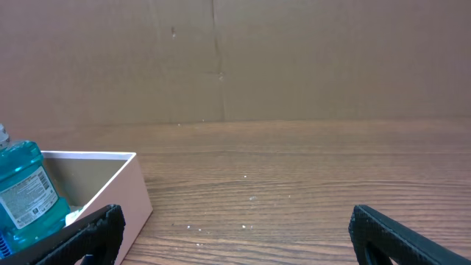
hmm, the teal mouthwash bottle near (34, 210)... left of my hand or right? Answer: Left.
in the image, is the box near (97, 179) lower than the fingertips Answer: No.
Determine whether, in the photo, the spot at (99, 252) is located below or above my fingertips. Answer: The spot at (99, 252) appears below the fingertips in the photo.
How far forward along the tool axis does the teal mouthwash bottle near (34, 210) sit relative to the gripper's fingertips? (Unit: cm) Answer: 15.9 cm forward.
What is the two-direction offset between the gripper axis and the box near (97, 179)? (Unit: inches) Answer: Aligning the claw with the box near (97, 179) in the gripper's own frame takes 7.8 in left and 5.3 in down.
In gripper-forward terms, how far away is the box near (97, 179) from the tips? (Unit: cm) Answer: 21.0 cm along the approach axis.
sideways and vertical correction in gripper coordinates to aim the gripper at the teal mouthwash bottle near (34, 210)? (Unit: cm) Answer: The gripper should go 25.4 cm left and 14.5 cm down.
